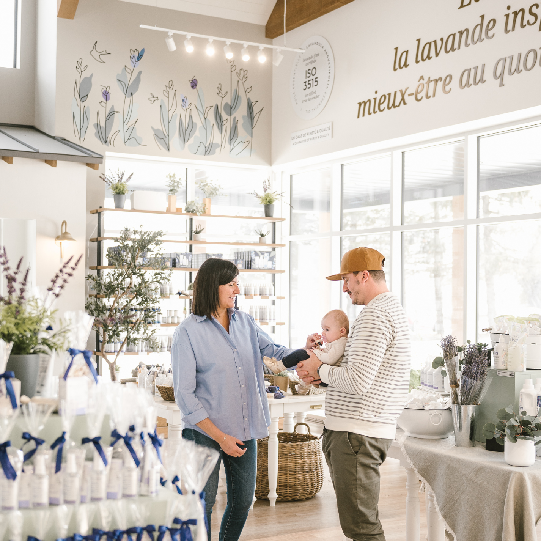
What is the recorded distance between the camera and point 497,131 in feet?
19.7

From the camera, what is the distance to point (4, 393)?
1961 mm

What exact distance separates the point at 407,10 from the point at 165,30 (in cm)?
244

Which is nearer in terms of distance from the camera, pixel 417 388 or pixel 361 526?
pixel 361 526

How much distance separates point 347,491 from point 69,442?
1.26 m

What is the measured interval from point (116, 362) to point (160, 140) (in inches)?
107

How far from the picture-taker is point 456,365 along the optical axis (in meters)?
3.26

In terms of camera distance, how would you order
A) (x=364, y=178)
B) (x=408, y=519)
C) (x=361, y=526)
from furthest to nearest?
1. (x=364, y=178)
2. (x=408, y=519)
3. (x=361, y=526)

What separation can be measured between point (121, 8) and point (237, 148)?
2141mm

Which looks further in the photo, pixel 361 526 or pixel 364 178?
pixel 364 178

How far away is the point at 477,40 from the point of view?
5.80m

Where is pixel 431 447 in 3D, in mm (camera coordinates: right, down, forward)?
(764, 840, 3151)

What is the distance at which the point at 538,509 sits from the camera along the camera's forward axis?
271 centimetres

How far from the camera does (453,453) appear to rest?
3.02m

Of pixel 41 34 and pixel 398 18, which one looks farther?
pixel 41 34

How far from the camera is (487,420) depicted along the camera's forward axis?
10.6ft

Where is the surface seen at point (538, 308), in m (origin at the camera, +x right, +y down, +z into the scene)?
(2.29, 0.32, 5.66)

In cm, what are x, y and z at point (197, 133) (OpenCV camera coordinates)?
(-91, -171, 834)

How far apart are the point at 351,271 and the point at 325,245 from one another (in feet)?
17.8

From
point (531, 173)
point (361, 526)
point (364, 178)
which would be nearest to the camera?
point (361, 526)

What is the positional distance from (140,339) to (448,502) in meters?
4.73

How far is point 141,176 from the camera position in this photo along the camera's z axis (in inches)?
321

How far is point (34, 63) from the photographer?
8244 millimetres
